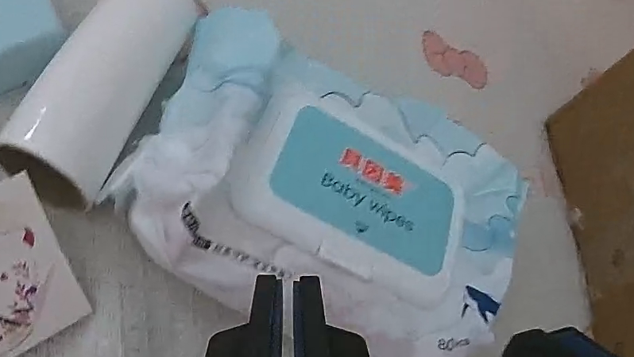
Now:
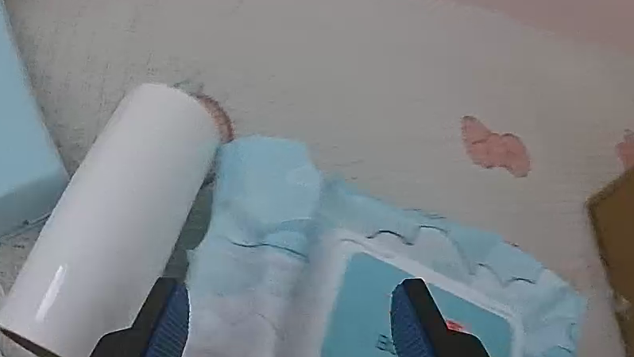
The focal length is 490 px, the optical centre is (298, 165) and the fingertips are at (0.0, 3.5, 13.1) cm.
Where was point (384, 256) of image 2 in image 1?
[334, 113]
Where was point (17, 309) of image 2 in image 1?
[8, 135]
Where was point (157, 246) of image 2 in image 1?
[136, 92]
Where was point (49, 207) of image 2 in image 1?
[46, 63]
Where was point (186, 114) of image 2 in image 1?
out of view
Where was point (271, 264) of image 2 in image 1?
[230, 97]
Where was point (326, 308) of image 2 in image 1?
[277, 146]
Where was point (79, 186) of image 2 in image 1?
[75, 39]
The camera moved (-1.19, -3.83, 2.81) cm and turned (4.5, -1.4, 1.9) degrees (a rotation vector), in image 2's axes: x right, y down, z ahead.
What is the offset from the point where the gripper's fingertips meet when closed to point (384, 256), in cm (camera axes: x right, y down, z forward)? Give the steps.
In image 1: (334, 113)
Lens distortion: small
Without the rotation = (334, 113) rotated by (-4.5, 1.4, -1.9) degrees = (345, 150)
Parallax in y = 150 - 256 = -106 px
Pixels from centre = 150 - 165 = -15 px
Depth = (focal length · move down - pixels from centre · move ahead) / parallax = (490 · (-3.83) - (-15) · 2.81) / (-106) = (-1876.7 - (-42.15)) / (-106) = -1834.55 / (-106) = 17.3 cm
Right of the camera ≈ 3.2 cm
Down from the camera ≈ 3.3 cm
Offset = (right, down, depth) - fingertips = (3.2, 3.3, 17.3) - (0.0, 3.5, 13.1) = (3.2, -0.2, 4.2) cm
Would closing now pinch that exact spot? no
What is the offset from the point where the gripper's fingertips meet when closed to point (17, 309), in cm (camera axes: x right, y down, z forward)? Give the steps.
In image 1: (8, 135)
Lens distortion: too large to triangulate
Depth ≈ 11.5 cm
Right of the camera ≈ -7.8 cm
Down from the camera ≈ 4.0 cm
Offset = (right, down, depth) - fingertips = (-7.8, 4.0, 11.5) - (0.0, 3.5, 13.1) = (-7.8, 0.5, -1.6) cm
Would closing now pinch that exact spot? no
